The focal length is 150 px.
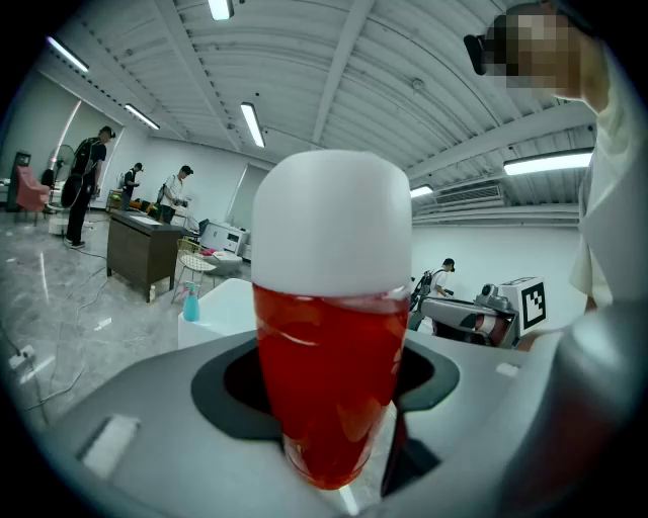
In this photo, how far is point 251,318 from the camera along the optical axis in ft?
2.484

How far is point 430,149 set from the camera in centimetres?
156.3

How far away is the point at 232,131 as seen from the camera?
87.48 inches

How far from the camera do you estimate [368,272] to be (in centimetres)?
6.4

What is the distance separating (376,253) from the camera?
0.065m

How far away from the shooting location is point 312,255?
0.206 ft

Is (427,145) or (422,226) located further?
(422,226)

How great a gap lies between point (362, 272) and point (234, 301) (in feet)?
3.368

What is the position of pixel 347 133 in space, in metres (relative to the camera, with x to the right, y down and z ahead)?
(0.309, -1.862, 1.891)

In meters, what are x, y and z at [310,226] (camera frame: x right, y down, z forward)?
(-0.007, -0.013, 0.063)

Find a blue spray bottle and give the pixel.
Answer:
(190, 303)

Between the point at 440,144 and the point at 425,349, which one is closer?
the point at 425,349

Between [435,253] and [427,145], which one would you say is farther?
[435,253]

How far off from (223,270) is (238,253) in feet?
3.430

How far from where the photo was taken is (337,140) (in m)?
2.129

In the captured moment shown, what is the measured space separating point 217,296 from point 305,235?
105.7cm

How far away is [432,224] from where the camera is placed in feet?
10.793

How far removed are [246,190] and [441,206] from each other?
4474 mm
